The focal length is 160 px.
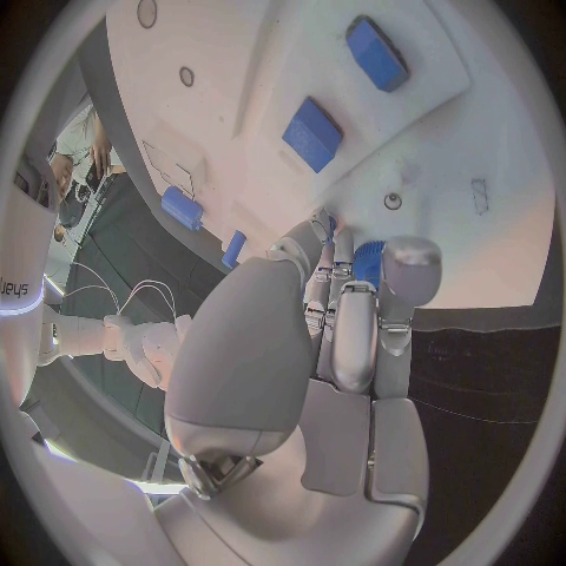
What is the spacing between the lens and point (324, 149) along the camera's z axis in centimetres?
5.5

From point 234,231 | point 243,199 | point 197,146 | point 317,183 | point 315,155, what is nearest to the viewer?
point 315,155

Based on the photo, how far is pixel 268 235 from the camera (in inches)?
7.12

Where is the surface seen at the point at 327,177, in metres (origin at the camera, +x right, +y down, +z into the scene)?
(0.024, -0.049, 0.083)

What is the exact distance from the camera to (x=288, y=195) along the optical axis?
117 millimetres

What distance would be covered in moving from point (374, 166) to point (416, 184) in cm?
2.5

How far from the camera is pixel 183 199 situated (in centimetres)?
19.8

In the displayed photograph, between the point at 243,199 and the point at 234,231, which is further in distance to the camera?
the point at 234,231

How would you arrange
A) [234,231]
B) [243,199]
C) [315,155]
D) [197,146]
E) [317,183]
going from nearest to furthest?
[315,155]
[317,183]
[197,146]
[243,199]
[234,231]

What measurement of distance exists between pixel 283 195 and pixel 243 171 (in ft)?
0.13

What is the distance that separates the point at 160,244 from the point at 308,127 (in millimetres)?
1573

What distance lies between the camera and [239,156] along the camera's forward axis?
108 mm

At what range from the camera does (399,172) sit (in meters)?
0.06

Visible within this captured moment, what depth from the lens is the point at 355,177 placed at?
0.08 meters

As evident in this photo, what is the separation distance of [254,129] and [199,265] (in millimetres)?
1389

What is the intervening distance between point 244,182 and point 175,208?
147 millimetres

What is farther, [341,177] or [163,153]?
[163,153]

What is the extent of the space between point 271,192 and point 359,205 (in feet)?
0.23

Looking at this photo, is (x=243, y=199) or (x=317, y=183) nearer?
(x=317, y=183)

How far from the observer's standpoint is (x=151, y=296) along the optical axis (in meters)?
1.00

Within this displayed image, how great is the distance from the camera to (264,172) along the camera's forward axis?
4.30 inches

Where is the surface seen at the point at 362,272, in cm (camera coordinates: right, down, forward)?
(6.3, -0.7, 12.5)

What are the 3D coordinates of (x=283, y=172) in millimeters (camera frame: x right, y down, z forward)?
(-2, -61, 100)
